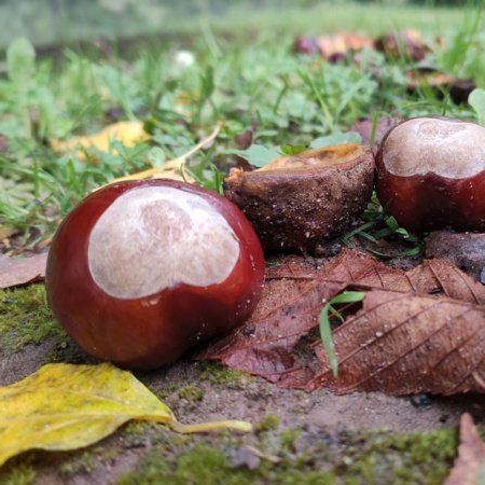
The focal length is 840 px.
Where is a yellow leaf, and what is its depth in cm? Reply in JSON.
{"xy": [170, 165], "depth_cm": 20.6}
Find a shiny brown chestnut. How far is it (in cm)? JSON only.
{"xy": [153, 272], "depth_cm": 12.6}
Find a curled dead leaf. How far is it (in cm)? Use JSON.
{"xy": [309, 295], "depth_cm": 14.6}
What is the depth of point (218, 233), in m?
0.13
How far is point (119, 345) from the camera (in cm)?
12.8
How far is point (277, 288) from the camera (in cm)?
15.0
